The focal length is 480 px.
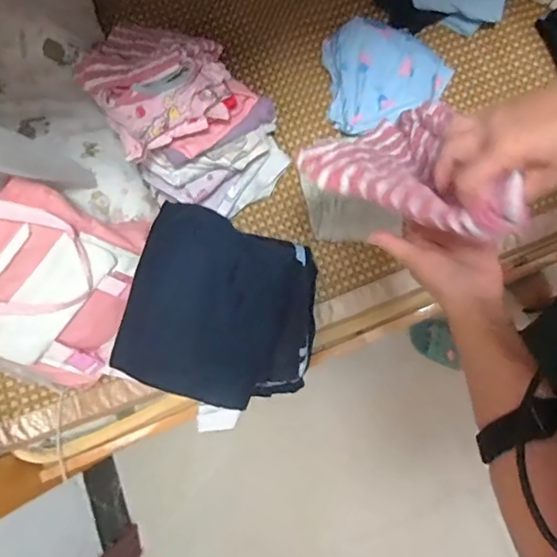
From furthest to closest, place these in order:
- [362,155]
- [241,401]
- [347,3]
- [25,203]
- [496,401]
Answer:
[347,3] → [25,203] → [241,401] → [362,155] → [496,401]

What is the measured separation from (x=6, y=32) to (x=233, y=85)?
1.426 feet

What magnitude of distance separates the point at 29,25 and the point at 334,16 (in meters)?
0.559

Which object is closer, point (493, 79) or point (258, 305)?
point (258, 305)

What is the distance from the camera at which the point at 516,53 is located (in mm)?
836

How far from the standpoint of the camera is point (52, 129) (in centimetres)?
86.6

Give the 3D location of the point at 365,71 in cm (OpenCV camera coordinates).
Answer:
(16.1, -38.1, 83.2)

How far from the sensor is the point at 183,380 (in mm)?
620

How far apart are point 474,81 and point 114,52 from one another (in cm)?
64.8

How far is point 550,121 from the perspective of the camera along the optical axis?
295mm

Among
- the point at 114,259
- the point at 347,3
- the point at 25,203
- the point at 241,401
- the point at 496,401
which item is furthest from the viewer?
the point at 347,3

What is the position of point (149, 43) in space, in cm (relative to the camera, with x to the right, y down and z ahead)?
(-19.8, -36.7, 74.1)

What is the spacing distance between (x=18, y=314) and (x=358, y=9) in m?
0.814

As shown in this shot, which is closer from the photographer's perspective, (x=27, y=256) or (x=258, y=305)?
(x=258, y=305)

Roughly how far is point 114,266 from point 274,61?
49.1 centimetres

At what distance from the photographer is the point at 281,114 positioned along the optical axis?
913mm

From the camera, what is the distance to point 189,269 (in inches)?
25.04

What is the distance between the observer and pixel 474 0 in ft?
2.628

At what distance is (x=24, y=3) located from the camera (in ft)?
2.877

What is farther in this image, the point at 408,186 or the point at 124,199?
the point at 124,199

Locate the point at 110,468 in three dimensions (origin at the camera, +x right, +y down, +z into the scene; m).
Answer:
(-0.383, 0.438, 1.308)

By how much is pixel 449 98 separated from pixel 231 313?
0.595m

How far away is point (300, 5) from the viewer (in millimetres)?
926
